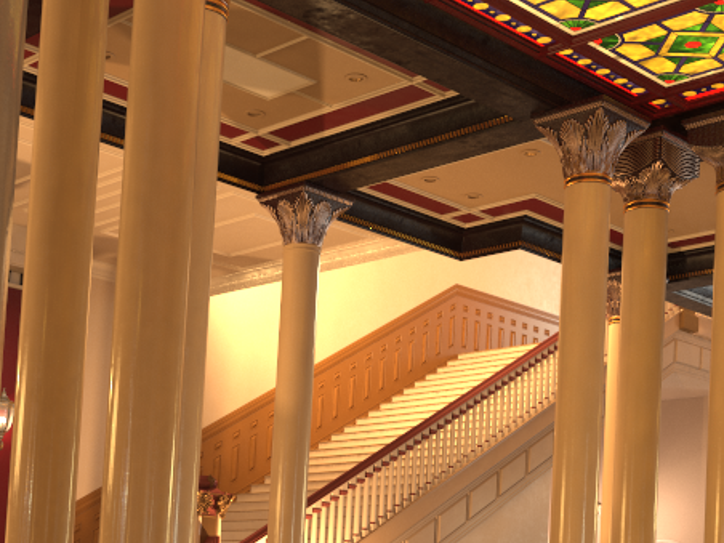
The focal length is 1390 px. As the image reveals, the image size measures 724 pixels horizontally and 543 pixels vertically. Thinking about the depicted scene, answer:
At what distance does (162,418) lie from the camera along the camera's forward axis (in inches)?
258

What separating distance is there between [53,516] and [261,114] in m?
5.95

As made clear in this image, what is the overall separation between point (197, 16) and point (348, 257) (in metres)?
9.77

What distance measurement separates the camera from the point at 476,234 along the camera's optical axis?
1536cm

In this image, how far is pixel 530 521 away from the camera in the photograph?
57.1ft

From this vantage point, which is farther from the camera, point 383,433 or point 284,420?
point 383,433

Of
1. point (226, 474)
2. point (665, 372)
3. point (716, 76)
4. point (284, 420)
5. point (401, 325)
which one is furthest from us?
point (401, 325)

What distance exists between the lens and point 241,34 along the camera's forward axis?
1079 cm

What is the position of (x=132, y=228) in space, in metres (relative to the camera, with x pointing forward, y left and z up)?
(6.76, 1.10, 0.20)

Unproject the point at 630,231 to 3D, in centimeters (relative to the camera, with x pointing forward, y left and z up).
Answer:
(1163, -216, 29)

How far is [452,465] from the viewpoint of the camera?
16353 mm

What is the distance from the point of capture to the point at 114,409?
21.5 feet

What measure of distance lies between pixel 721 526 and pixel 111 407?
18.4 ft

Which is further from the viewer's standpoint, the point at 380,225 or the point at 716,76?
the point at 380,225

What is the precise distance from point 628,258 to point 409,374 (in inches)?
411

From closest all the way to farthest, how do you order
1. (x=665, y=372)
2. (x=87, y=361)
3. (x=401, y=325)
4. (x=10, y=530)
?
(x=10, y=530) → (x=87, y=361) → (x=665, y=372) → (x=401, y=325)

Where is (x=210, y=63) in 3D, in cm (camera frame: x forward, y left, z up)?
(824, 88, 116)

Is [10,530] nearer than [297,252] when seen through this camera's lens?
Yes

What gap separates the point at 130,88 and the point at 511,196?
306 inches

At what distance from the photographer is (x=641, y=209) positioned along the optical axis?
1161 centimetres

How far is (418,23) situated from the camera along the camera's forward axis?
10.0 meters

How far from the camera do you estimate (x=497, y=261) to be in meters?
23.8

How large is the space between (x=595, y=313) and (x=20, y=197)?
23.4ft
